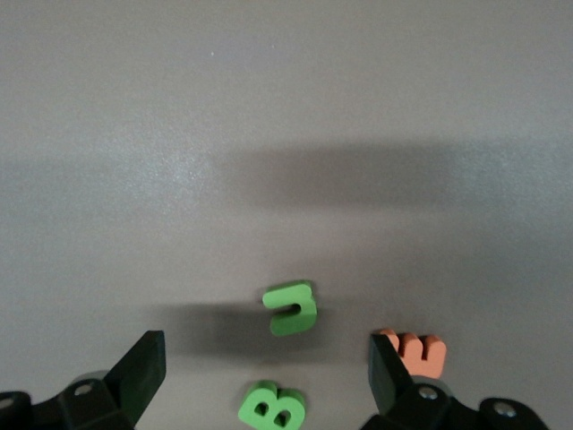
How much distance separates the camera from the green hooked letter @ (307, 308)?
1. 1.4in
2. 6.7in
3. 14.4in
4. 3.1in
2.
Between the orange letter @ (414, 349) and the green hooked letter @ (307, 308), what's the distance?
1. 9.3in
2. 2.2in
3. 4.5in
2.
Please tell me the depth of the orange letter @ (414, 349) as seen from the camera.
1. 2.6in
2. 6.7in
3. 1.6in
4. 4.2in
2.
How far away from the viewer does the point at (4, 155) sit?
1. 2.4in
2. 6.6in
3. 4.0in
2.
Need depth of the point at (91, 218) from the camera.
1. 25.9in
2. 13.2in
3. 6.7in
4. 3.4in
3.
